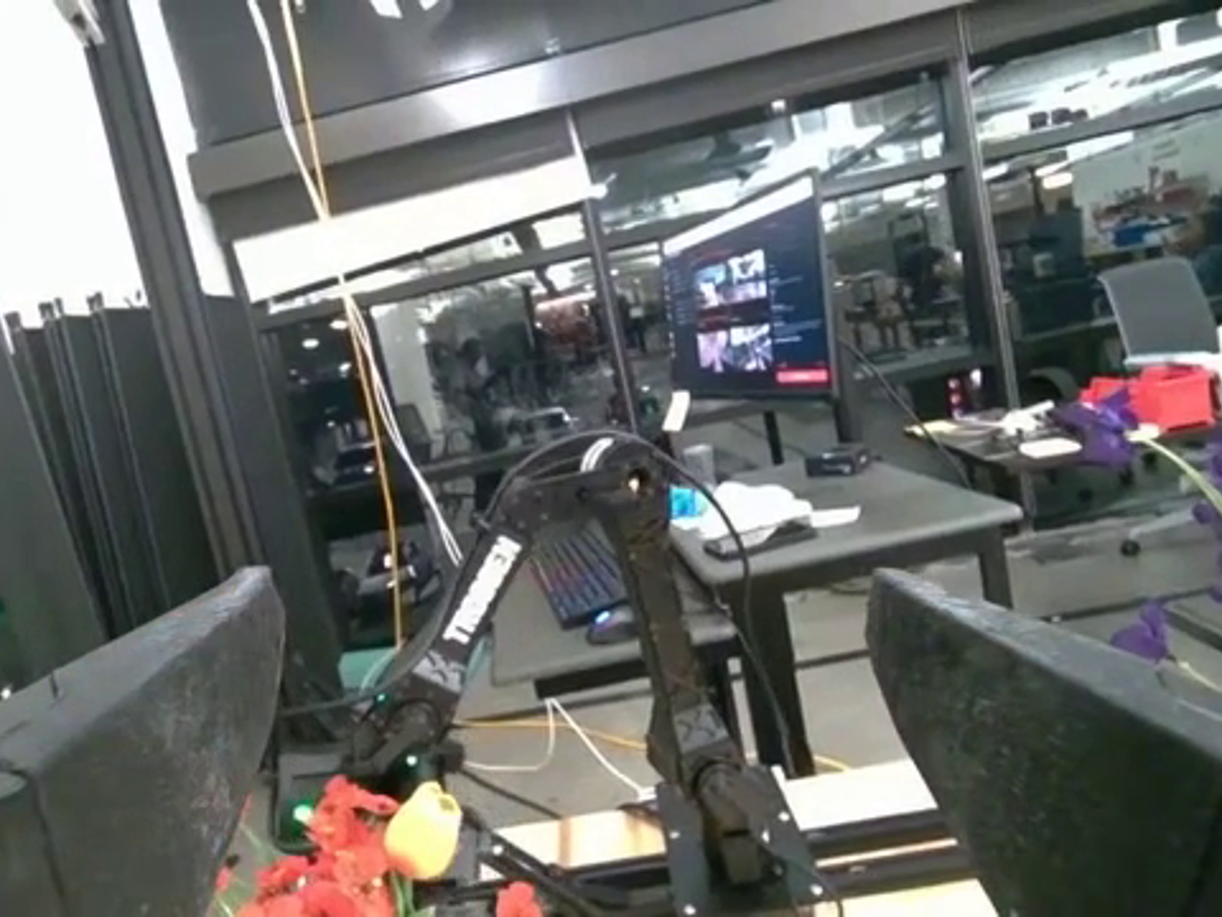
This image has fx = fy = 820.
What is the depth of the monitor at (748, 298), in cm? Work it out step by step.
Physical size ~ 30.2 cm
Opposite edges: (741, 205), (757, 395)
Apparent size = sqrt((757 - 741)**2 + (395 - 205)**2) = 191 px
Distance from the camera = focal length * physical size / apparent size = 820 * 30.2 / 191 = 129.7 cm
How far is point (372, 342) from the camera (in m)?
3.553
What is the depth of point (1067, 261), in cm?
349.5
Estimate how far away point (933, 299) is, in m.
3.538
